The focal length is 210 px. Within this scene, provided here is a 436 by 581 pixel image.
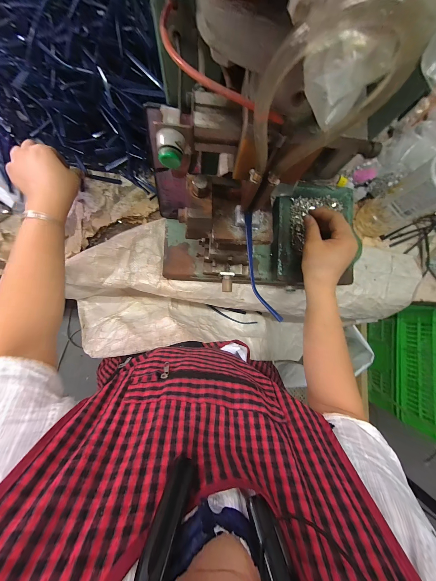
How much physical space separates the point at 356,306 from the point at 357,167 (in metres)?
0.358

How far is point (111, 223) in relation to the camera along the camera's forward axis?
454 mm

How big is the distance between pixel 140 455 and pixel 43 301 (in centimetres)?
25.9

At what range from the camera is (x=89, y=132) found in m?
0.393

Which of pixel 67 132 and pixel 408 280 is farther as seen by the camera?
pixel 408 280

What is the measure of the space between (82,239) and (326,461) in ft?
1.789

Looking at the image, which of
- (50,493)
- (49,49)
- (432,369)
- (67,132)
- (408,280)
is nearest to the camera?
(50,493)

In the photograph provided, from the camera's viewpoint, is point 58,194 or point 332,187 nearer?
point 58,194

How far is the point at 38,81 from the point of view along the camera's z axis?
0.309m

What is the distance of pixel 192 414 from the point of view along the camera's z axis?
0.237 meters

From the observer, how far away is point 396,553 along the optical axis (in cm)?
16.3

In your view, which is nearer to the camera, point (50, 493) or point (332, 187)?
point (50, 493)

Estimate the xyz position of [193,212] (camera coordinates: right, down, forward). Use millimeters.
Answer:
(-29, -94, 249)

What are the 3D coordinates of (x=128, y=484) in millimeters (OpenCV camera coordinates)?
(-75, 162, 173)

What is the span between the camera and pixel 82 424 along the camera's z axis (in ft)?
0.710

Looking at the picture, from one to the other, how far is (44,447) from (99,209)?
1.402ft

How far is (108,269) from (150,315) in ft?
0.497

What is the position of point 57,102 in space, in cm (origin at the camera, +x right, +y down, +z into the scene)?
(-25.1, -29.5, 32.4)

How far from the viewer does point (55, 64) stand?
0.297 m

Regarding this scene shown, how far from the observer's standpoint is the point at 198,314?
1.867ft

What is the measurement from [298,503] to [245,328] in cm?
42.1

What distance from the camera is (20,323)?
0.287 metres

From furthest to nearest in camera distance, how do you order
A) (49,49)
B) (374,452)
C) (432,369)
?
1. (432,369)
2. (49,49)
3. (374,452)
